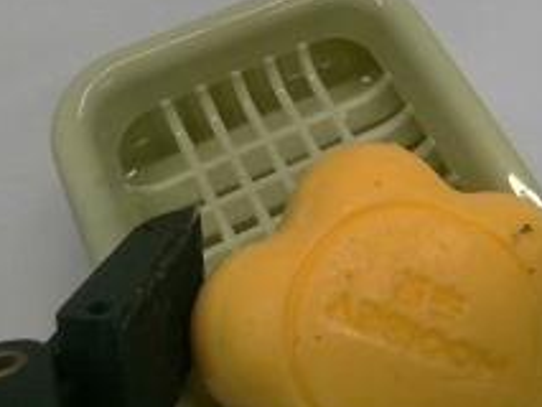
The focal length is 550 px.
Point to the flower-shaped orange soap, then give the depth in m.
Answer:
(400,349), 0.064 m

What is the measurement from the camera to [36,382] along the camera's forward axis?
0.209ft

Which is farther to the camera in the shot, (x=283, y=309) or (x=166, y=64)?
(x=166, y=64)

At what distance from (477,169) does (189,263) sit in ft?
0.21

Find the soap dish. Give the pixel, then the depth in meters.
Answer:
(281, 62), 0.135 meters

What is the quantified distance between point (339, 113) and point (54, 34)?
89mm

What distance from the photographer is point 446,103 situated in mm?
117

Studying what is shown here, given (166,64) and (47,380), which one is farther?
(166,64)

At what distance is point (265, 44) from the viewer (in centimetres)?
13.1

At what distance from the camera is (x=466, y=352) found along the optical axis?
0.06m

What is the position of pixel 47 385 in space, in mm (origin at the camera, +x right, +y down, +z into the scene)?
(-25, 20, 63)

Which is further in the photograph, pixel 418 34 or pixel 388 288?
pixel 418 34

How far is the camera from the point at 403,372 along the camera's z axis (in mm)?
64

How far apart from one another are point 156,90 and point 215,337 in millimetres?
74

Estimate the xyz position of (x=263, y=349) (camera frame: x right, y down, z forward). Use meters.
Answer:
(-0.001, 0.017, 0.066)

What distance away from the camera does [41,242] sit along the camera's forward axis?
144mm

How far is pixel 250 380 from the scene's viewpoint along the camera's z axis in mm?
67

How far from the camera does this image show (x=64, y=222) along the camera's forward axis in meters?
0.14
